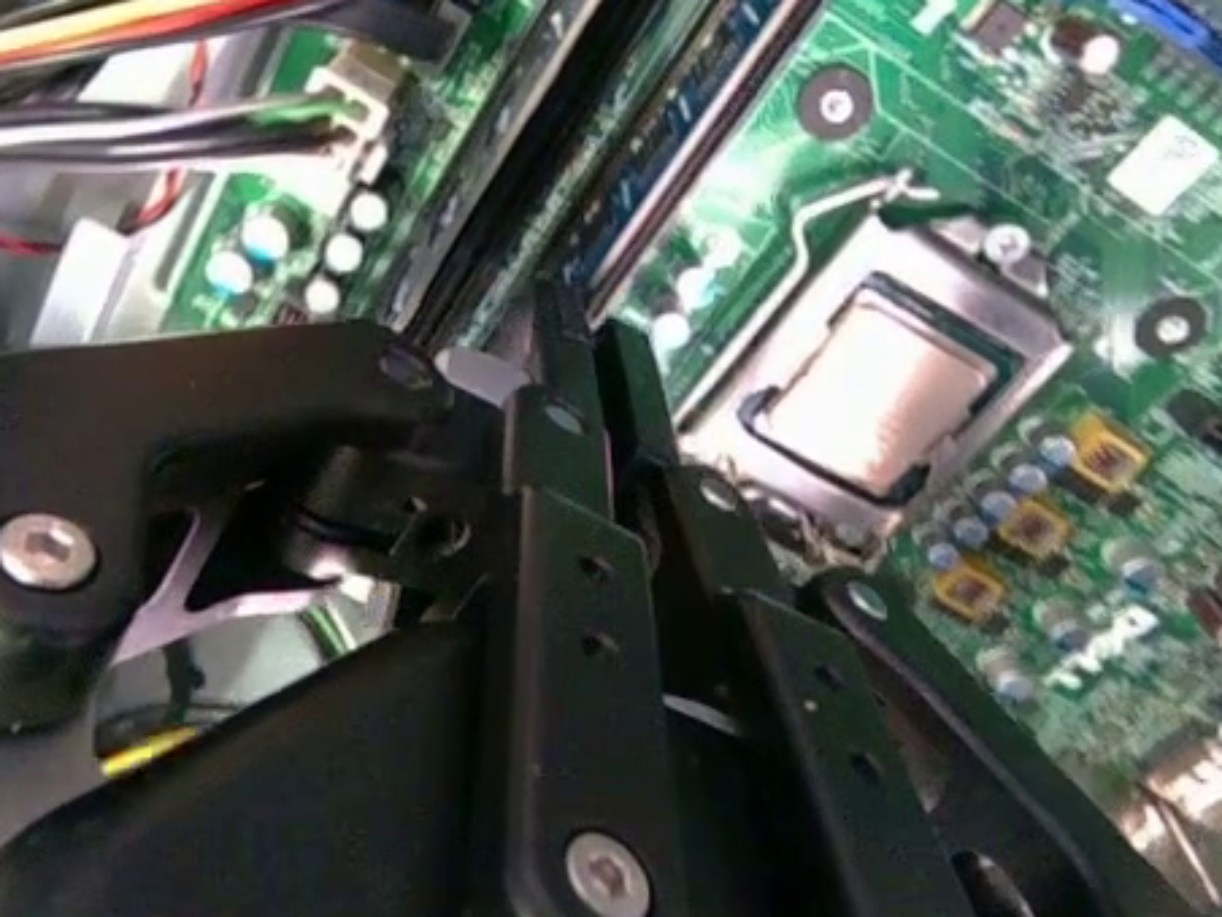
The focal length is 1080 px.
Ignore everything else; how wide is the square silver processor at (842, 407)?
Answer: About 5.6 centimeters across.
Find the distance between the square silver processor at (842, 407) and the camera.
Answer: It's about 19.4 centimeters away.
